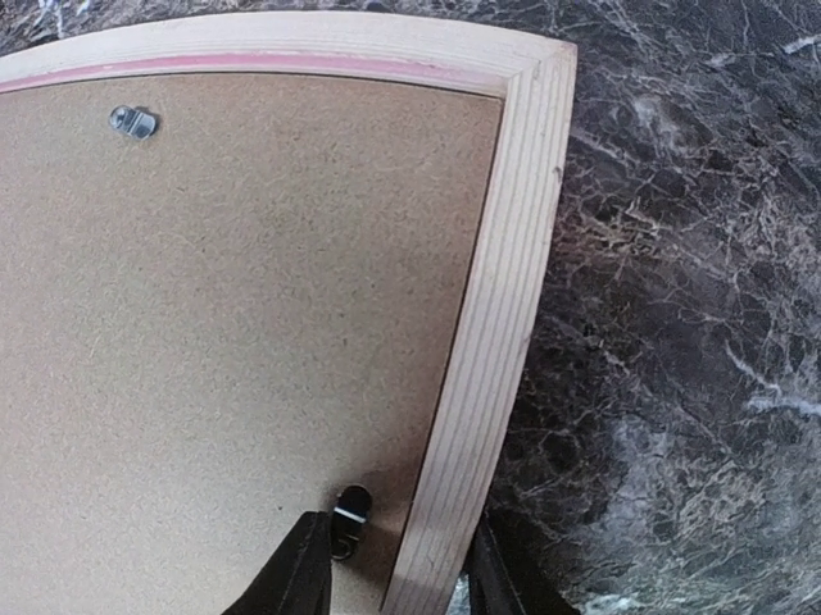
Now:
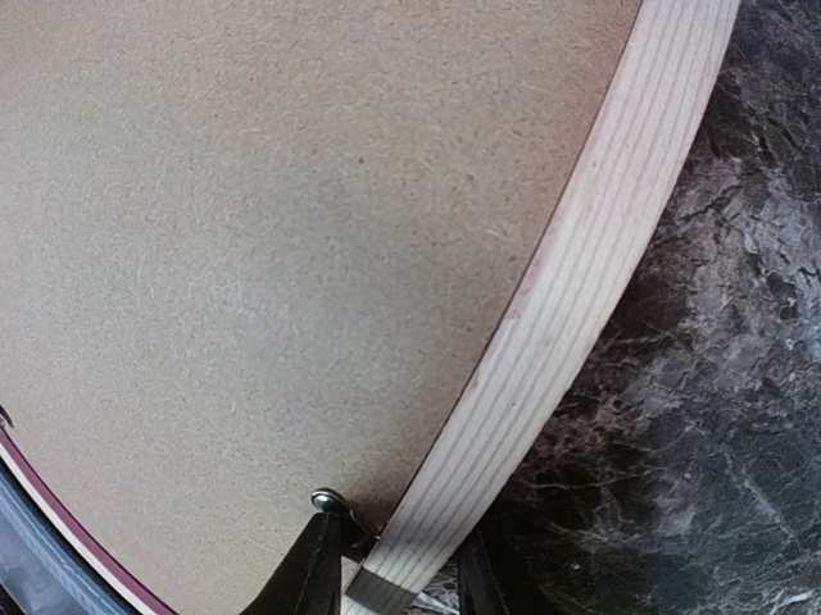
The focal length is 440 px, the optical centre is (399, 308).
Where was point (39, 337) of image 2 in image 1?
out of view
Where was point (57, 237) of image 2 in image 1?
out of view
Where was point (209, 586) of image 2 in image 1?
out of view
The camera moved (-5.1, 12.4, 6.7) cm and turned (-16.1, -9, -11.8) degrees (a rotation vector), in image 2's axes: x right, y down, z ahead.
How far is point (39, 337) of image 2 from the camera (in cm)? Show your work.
In image 1: out of view, so can't triangulate
Depth by eye: about 12.8 cm
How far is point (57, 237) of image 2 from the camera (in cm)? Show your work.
In image 1: out of view, so can't triangulate
Depth by eye: about 11.5 cm
